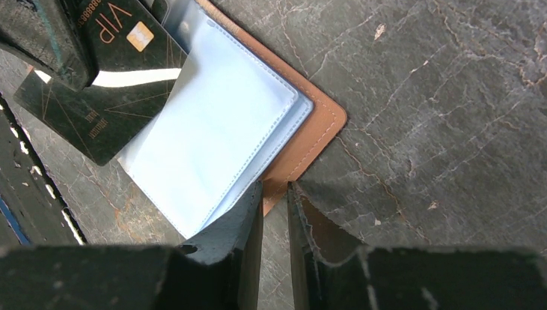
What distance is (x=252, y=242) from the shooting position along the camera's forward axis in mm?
89

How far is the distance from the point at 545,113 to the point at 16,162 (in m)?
0.30

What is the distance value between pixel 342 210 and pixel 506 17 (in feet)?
0.31

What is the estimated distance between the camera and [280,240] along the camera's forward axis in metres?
0.17

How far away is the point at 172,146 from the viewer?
6.38 inches

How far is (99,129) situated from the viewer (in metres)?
0.17

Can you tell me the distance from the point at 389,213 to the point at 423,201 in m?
0.01

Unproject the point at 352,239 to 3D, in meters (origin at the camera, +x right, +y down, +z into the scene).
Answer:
(0.020, 0.022, 0.082)

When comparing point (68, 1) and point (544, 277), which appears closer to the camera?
point (544, 277)

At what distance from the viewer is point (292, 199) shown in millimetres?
118

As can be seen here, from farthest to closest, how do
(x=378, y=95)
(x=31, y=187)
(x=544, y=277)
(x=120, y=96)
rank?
(x=31, y=187)
(x=120, y=96)
(x=378, y=95)
(x=544, y=277)

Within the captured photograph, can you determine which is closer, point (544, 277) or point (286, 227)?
point (544, 277)

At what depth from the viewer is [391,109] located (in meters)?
0.13

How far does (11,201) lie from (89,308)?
0.28 m

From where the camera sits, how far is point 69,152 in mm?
205

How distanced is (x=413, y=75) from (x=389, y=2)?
0.03m

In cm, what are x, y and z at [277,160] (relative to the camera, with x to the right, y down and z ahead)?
(0.2, 0.3, 14.7)

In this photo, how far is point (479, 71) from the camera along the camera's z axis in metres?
0.11

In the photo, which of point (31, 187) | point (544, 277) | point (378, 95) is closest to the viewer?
point (544, 277)

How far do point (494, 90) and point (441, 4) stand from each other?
0.04 metres

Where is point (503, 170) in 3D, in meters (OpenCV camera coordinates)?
(0.086, 0.006, 0.118)

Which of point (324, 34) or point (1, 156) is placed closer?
point (324, 34)

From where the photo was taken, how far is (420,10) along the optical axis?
11.2 cm
